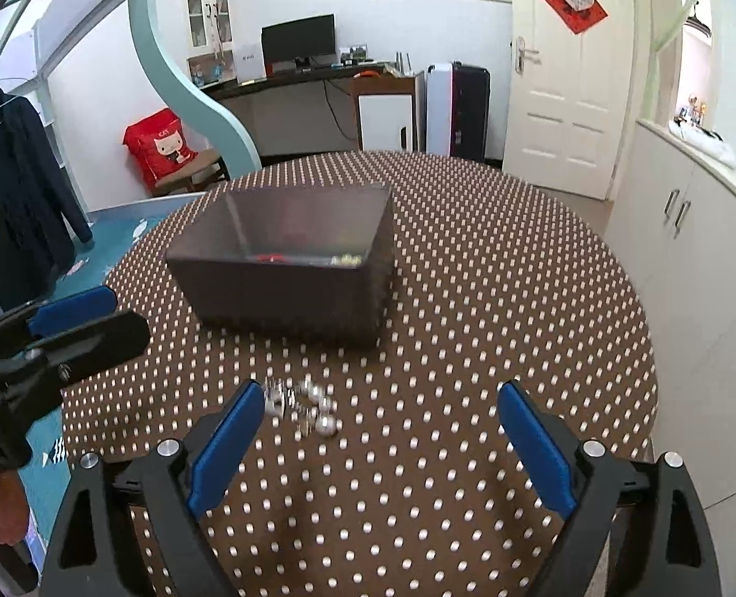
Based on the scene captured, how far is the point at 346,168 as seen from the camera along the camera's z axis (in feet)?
1.401

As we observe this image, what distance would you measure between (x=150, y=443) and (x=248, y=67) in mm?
2468

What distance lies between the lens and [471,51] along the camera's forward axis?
1.464 metres

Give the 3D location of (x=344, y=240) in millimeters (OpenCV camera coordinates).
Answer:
(-19, -47, 257)

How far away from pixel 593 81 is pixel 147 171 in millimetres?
2757

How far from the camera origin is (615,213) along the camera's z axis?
976 millimetres

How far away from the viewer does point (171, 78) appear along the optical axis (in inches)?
23.58

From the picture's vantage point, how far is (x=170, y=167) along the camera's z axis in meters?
1.461

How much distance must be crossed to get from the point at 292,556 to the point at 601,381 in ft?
0.682

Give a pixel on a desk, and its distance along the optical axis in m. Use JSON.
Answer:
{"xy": [298, 78], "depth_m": 1.466}

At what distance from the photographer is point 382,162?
434mm

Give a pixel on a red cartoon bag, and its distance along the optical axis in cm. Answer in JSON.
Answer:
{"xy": [160, 147], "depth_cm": 138.6}

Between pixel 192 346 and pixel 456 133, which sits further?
pixel 456 133

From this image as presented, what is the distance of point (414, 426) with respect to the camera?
0.534 ft

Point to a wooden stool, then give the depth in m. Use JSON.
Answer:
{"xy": [200, 170], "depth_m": 1.463}

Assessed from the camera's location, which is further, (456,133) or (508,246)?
(456,133)

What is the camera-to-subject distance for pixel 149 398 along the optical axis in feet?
0.596

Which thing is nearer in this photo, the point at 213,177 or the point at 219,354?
the point at 219,354

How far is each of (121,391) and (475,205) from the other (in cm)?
38.3

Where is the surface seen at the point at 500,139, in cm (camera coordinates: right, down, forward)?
(89.1, -108.4, 183.5)
